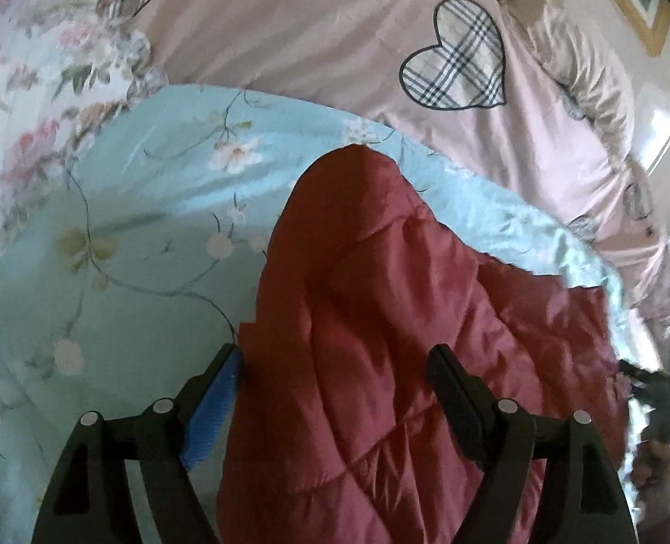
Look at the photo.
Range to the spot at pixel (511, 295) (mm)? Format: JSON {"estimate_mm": 215}
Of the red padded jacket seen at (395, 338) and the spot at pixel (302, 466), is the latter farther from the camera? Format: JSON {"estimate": false}
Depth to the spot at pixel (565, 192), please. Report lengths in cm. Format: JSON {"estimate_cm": 48.4}
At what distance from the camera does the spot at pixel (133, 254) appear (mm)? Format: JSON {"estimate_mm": 211}
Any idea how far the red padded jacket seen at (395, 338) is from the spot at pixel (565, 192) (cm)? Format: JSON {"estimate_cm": 65.6}
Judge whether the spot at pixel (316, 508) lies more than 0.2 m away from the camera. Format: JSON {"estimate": false}
